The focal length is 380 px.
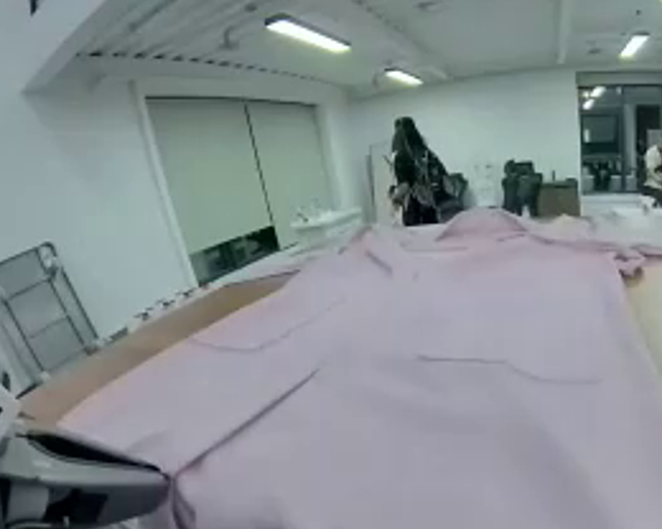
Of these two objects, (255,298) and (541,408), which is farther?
(255,298)

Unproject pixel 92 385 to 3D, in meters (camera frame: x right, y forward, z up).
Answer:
(-0.334, 0.490, -0.148)

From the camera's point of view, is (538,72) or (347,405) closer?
(347,405)

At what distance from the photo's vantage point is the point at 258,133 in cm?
568.3

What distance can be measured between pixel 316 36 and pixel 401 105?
339.8 cm

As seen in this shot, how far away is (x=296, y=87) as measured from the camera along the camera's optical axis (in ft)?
20.024

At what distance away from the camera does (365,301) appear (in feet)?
1.739

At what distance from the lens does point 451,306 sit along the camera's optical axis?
17.40 inches

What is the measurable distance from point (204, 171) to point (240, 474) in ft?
16.265

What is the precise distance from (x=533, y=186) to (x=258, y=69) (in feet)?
12.842

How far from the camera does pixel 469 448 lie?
201 mm

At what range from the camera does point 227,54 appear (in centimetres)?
449.6

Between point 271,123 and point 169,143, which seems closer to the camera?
point 169,143

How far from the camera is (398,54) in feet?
17.361

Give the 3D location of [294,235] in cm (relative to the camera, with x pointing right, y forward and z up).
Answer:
(-57.6, 618.4, 46.0)

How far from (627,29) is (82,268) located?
21.793 ft

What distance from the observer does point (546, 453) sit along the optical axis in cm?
17.7

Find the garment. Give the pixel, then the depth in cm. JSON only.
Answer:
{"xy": [464, 372], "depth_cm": 28.9}
